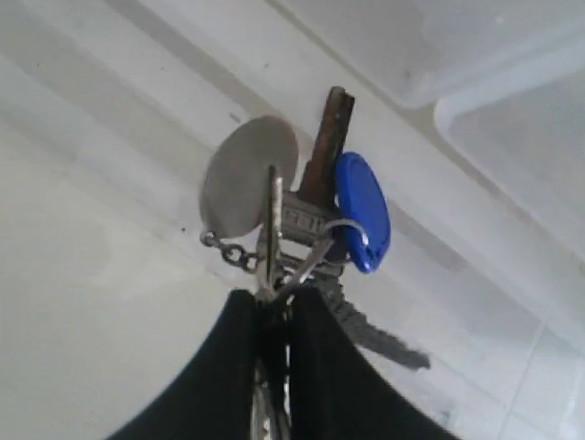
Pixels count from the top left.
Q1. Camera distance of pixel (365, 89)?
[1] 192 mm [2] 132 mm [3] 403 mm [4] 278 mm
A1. 4

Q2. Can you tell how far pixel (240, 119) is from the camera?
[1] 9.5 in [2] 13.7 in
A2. 1

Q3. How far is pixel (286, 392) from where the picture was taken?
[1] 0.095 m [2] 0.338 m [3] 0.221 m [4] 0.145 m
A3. 1

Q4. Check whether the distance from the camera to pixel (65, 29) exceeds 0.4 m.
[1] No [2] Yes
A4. 1

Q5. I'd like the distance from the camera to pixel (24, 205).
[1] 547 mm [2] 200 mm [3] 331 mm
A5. 2

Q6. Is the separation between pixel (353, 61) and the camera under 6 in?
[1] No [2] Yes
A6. 1

